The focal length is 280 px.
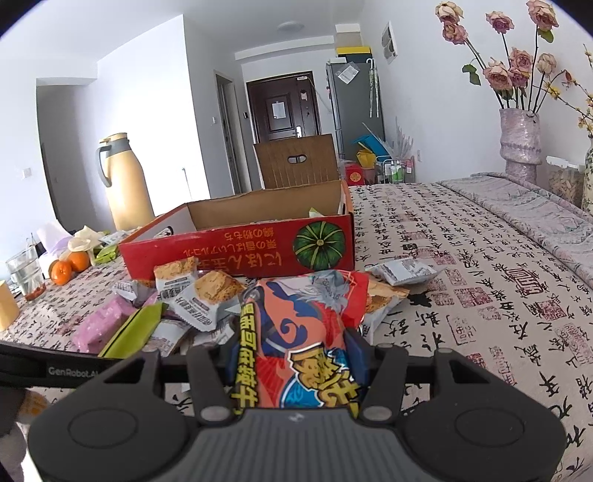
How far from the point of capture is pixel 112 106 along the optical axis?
237.7cm

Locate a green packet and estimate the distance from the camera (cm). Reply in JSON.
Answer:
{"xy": [136, 327], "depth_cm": 22.3}

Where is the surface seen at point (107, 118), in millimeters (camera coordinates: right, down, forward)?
(-2360, -1857, 2448)

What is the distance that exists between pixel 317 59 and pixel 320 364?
5.18m

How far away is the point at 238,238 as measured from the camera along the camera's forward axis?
314 millimetres

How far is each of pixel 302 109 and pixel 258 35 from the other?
1.60 m

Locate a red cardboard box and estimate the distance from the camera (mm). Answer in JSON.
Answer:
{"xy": [237, 248], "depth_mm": 321}

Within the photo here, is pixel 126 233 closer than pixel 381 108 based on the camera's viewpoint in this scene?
Yes

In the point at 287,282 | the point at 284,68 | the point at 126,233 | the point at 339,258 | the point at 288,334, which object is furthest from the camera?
the point at 284,68

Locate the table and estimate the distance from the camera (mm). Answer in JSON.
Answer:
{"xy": [481, 278], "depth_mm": 262}

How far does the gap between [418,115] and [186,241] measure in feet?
6.35

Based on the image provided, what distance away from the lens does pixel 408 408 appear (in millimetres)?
148

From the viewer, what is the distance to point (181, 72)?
222.5cm

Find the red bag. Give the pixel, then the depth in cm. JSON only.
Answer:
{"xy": [302, 333], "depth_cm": 12.6}

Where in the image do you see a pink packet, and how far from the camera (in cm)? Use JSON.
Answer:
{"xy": [102, 326], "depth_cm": 24.0}

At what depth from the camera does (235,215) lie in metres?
0.54

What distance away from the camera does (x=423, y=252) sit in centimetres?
34.1

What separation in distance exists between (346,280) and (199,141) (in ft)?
9.90

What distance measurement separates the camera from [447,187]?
658 millimetres

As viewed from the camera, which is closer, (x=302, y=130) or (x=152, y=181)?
(x=152, y=181)

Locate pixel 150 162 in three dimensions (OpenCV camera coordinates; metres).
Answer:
(-1.704, -1.227, 2.705)

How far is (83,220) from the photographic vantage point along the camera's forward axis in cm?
309.8
